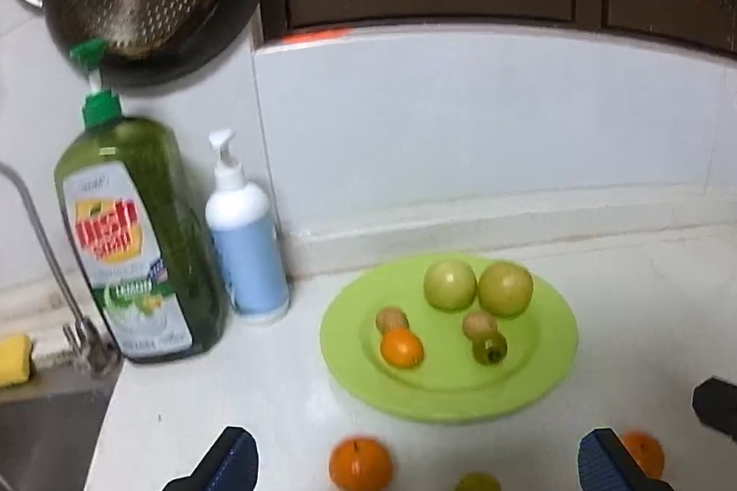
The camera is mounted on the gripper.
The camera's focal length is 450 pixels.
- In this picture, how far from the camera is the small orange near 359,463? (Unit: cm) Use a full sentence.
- The estimated depth of the small orange near 359,463 from the camera is 26.3 cm.
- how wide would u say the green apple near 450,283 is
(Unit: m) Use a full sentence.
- The real width of the green apple near 450,283 is roughly 0.049 m.
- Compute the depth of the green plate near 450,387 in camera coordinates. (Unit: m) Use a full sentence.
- The estimated depth of the green plate near 450,387 from the camera is 0.350 m.
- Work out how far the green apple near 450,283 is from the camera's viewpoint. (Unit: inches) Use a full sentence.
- From where the picture was taken, the green apple near 450,283 is about 16.1 in away.
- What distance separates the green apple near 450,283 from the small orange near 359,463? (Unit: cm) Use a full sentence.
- The small orange near 359,463 lies at a distance from the green apple near 450,283 of about 19.7 cm.
